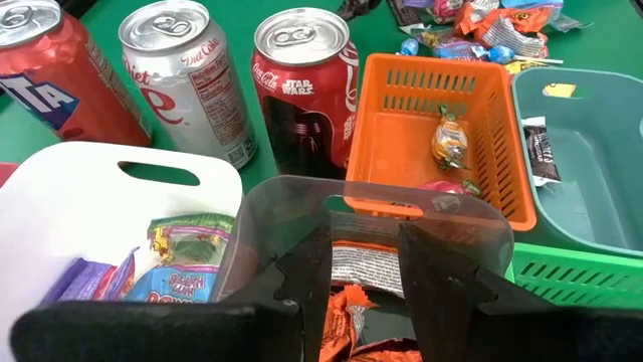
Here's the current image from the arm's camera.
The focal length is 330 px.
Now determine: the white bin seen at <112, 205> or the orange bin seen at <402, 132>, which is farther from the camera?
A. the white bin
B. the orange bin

B. the orange bin

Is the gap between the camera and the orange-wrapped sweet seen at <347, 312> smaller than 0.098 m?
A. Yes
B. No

B. No

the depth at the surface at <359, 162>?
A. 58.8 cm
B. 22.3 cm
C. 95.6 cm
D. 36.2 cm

B. 22.3 cm

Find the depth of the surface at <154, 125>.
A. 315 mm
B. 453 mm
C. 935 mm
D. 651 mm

A. 315 mm

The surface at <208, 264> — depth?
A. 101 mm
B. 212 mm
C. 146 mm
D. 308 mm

B. 212 mm

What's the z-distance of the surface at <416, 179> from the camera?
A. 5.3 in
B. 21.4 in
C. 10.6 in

C. 10.6 in

